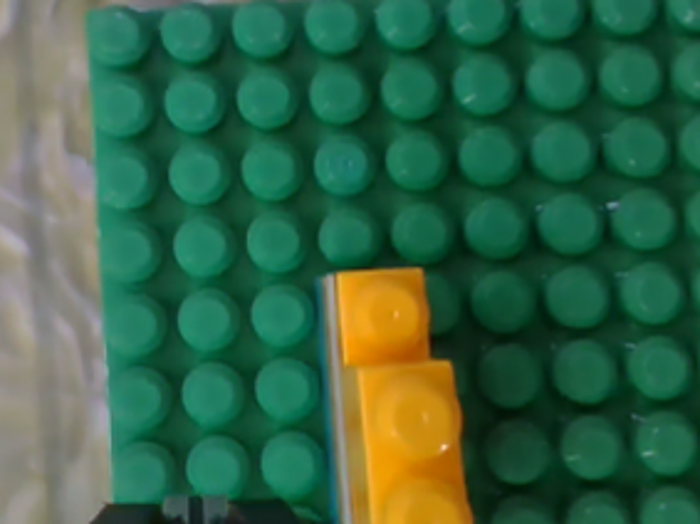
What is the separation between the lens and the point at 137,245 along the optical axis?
1.559 ft

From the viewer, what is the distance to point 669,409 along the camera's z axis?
20.00 inches

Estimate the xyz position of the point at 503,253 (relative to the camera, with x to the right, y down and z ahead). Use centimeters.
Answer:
(6.6, -0.4, 49.4)

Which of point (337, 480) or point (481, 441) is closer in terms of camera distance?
point (337, 480)

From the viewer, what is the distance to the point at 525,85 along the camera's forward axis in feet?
1.646

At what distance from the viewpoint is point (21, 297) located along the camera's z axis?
526 millimetres

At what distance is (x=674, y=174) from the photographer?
0.512 meters

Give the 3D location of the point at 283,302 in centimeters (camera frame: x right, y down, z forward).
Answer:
(-2.9, 1.8, 48.0)

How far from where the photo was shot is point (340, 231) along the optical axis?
0.485m

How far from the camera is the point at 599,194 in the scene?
0.507 meters

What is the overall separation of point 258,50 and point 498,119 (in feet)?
0.362

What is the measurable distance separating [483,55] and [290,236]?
118 millimetres

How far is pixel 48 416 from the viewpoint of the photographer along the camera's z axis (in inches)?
20.71

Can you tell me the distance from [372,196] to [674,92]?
0.466 ft

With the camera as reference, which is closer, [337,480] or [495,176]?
[337,480]

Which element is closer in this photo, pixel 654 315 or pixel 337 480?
pixel 337 480

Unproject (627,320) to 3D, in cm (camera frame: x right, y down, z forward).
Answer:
(11.9, 2.5, 50.6)

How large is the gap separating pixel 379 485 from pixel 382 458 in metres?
0.010

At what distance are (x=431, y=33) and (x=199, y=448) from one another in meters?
0.207

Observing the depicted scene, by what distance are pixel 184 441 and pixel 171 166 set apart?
11.9cm

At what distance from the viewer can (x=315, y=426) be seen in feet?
1.588
